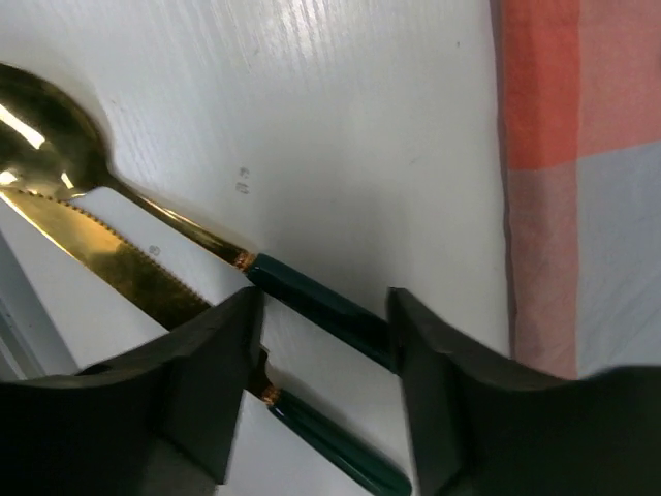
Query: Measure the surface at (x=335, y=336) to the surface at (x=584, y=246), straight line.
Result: 10.1 cm
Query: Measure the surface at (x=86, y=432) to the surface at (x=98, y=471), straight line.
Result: 1.1 cm
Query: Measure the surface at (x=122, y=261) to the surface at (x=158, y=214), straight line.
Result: 2.1 cm
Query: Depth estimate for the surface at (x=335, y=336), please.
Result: 15.5 cm
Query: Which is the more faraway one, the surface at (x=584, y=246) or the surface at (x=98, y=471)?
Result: the surface at (x=584, y=246)
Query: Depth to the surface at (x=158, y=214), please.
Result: 13.7 cm
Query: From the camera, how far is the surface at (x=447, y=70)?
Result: 13.2 cm
